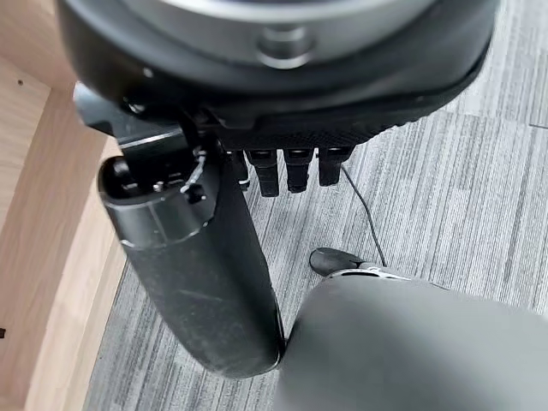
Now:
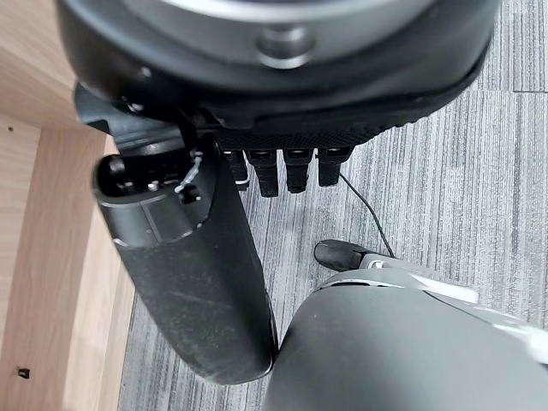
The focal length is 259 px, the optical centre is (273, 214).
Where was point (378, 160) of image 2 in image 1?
[388, 172]
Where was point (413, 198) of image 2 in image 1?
[416, 214]
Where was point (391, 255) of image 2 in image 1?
[386, 267]
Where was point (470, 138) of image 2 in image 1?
[480, 164]
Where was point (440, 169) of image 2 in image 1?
[447, 189]
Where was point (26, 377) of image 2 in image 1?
[1, 336]
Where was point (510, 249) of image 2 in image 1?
[502, 277]
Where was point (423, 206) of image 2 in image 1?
[425, 224]
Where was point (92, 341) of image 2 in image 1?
[74, 309]
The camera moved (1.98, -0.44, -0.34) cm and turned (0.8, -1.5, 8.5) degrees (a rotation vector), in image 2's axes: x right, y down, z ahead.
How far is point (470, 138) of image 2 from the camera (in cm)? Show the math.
Match in image 1: (480, 164)
Lens distortion: small
Without the rotation = (480, 164) rotated by (-0.8, 1.5, -8.5) degrees = (481, 136)
Parallax in x = 481 - 470 = 11 px
Pixels from centre = 481 - 273 = 208 px
Depth = (focal length × move right - pixels from centre × move ahead) / parallax = (259 × 1.98 - 208 × (-0.34)) / 11 = (512.82 - (-70.72)) / 11 = 583.54 / 11 = 53.0 cm
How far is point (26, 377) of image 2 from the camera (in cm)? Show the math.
Match in image 1: (1, 336)
Lens distortion: small
Without the rotation = (1, 336) rotated by (-0.8, 1.5, -8.5) degrees = (34, 375)
Parallax in x = 34 - 26 = 8 px, too small to triangulate
Depth ≈ 61.6 cm
